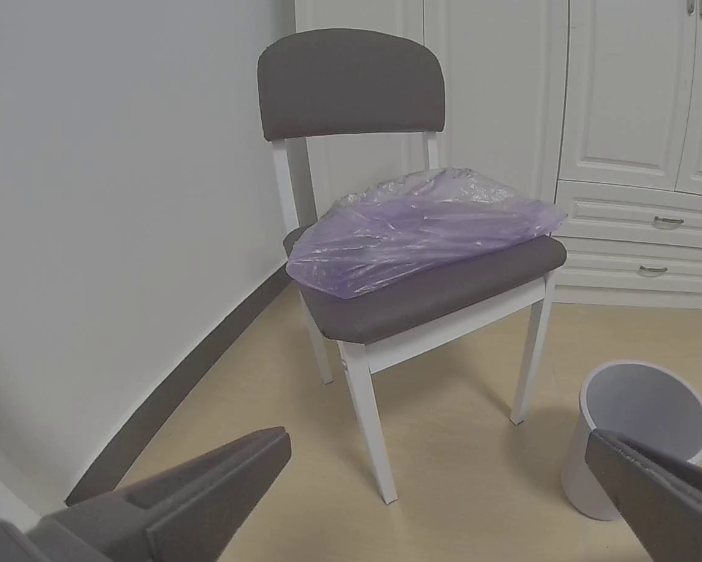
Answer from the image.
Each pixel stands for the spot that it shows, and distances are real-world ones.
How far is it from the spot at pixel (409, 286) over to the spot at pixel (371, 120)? 40.0cm.
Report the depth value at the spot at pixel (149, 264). 77.8cm.
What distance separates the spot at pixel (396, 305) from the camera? 33.2cm.
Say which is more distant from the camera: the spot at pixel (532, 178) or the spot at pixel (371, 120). The spot at pixel (532, 178).
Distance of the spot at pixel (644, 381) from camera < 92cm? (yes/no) Yes.
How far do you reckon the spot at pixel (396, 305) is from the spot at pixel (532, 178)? 74.7cm.
